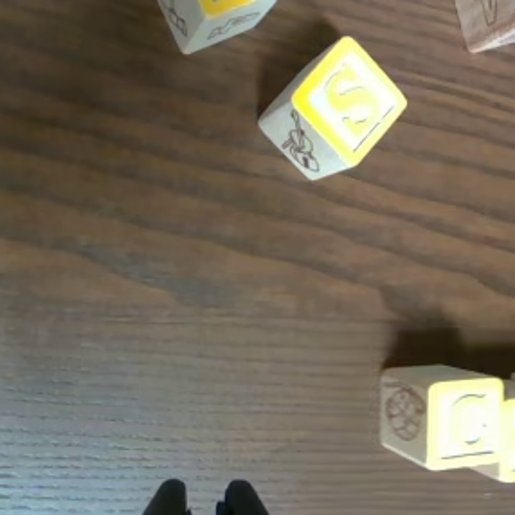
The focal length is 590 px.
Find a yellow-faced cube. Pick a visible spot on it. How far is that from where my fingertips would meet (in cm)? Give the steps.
Where the fingertips would meet: pixel (194, 513), depth ≈ 9.5 cm
Yellow-faced cube: pixel (337, 107), depth ≈ 18.0 cm
Forward = object depth − fingertip depth = 18.0 − 9.5 = 8.5 cm
Right of the fingertips ≈ 4.3 cm
Down from the fingertips ≈ -9.5 cm
Total distance = √(forward² + right² + down²) = √(8.5² + 4.3² + (-9.5)²) = 13.5 cm
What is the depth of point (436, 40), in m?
0.222
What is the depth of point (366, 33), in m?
0.214
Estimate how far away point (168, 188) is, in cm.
19.8
